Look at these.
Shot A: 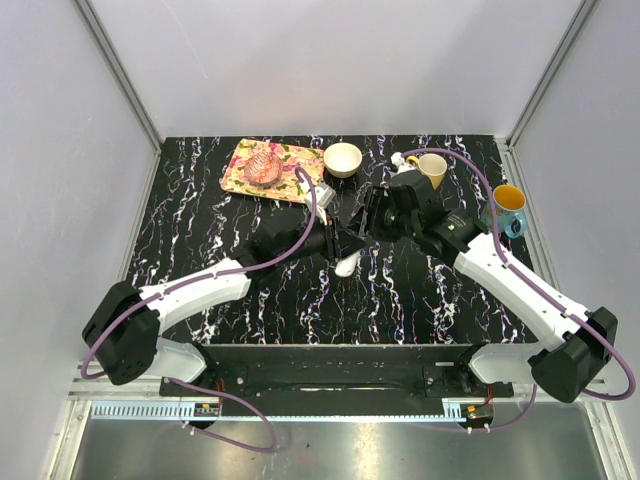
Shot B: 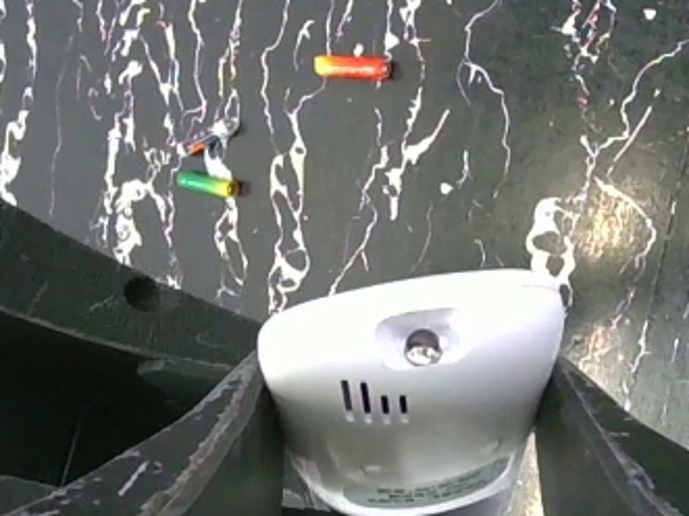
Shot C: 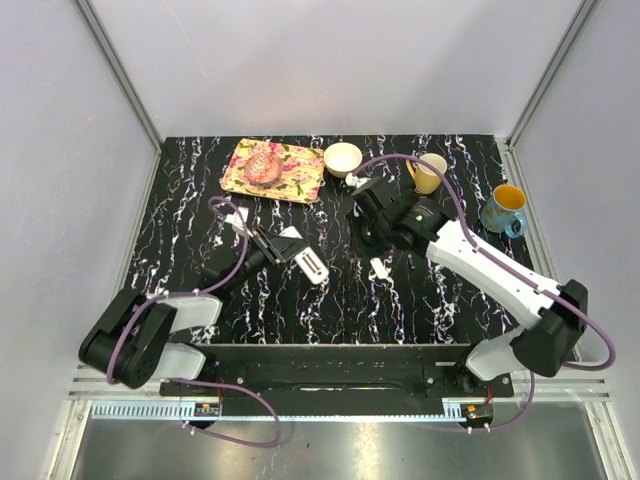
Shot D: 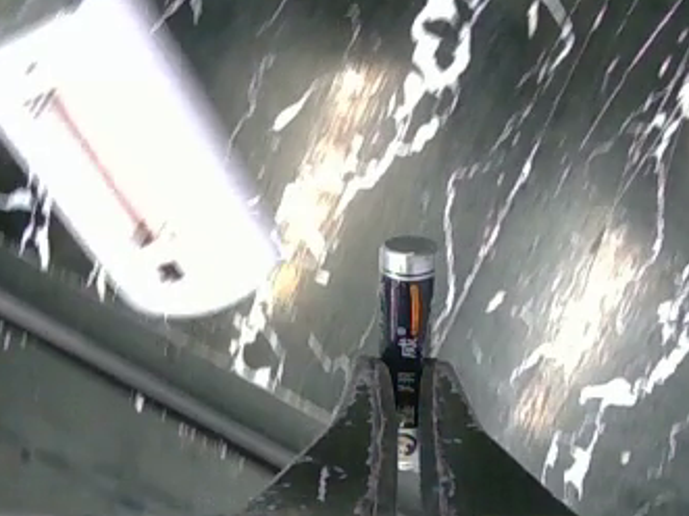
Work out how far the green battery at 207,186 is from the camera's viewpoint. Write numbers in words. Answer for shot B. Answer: Fifty centimetres
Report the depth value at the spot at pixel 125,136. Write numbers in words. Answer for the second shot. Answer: Fifty-five centimetres
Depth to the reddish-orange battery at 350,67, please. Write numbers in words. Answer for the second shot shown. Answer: Forty-three centimetres
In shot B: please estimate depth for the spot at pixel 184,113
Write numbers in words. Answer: Fifty-two centimetres
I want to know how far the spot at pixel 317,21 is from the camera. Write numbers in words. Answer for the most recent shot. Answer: Thirty-three centimetres
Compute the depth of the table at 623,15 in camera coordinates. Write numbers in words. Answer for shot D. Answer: Twenty-nine centimetres
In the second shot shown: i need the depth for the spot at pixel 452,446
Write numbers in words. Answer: Thirteen centimetres
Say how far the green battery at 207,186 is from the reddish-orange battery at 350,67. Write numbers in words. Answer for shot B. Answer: Twelve centimetres
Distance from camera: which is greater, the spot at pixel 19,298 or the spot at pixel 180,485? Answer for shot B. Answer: The spot at pixel 19,298
